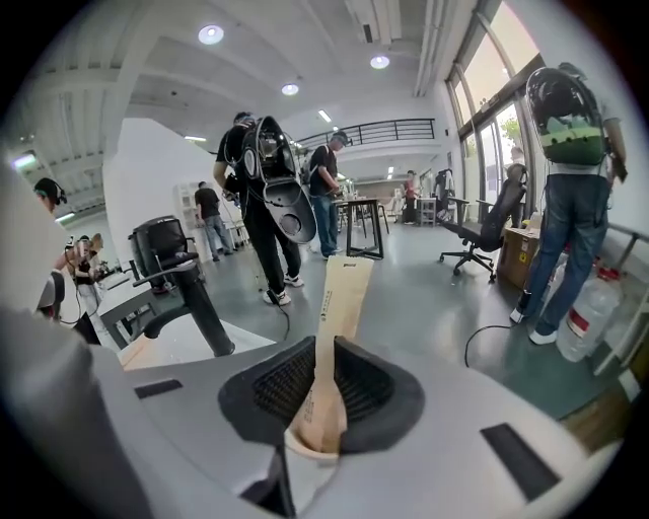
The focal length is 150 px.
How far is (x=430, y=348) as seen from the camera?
2.115ft

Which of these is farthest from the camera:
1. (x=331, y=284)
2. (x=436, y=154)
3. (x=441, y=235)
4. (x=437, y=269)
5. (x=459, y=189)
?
(x=436, y=154)

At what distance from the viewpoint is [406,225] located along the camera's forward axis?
3879 mm

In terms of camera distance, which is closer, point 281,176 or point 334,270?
point 334,270

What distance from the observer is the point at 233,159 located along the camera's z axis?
807 millimetres

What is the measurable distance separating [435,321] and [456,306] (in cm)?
26.4

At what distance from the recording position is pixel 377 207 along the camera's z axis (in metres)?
1.679

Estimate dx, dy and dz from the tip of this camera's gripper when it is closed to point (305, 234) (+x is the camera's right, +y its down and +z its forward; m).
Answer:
(-0.116, -0.242, 0.890)

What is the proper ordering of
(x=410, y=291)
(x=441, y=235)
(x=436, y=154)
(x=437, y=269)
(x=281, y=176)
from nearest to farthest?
(x=281, y=176) < (x=410, y=291) < (x=437, y=269) < (x=441, y=235) < (x=436, y=154)

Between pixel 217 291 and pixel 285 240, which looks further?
pixel 217 291

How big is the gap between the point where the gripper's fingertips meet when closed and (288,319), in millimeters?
993

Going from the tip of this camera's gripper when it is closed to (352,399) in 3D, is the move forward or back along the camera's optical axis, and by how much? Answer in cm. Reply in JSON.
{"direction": "back", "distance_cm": 2.4}

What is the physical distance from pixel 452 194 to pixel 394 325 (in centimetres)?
440.6

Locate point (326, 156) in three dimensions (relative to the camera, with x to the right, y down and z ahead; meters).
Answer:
(0.022, -1.342, 1.691)

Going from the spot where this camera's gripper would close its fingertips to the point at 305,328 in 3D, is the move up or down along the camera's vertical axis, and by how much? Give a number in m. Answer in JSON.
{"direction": "down", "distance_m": 0.357}

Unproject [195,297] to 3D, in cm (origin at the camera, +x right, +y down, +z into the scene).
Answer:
(-19.7, 5.2, 19.0)

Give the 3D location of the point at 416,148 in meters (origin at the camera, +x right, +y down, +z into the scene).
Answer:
(3.021, -3.776, 3.869)

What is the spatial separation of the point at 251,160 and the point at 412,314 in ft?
4.529

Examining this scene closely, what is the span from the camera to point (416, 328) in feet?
2.584

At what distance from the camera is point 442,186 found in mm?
3334

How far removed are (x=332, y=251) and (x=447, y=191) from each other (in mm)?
3833

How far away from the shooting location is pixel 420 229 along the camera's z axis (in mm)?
3281

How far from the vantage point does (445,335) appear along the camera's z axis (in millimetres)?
694

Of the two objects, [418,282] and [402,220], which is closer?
[418,282]

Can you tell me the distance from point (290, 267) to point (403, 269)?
1157mm

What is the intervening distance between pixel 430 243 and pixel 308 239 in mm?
2219

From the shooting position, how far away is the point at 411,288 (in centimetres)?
117.6
